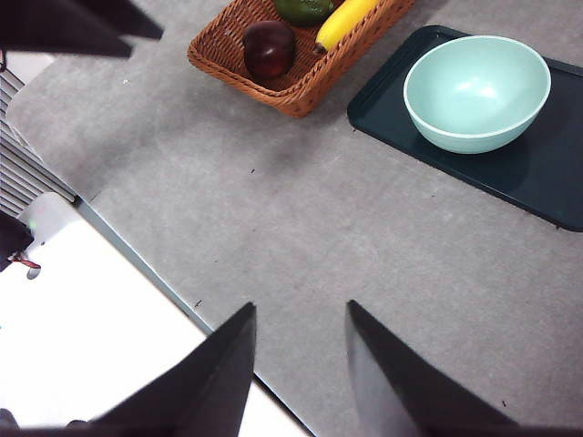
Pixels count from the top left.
Does shifting the gripper leftward increase its distance from the yellow banana?
Options: No | Yes
-> Yes
Which way across the photo must the yellow banana be dragged so that it reaches the teal bowl at 476,90? Answer right or left.
Options: left | right
-> right
Is the yellow banana down or up from the teal bowl at 476,90 as it appears in the image?
Options: down | up
-> up
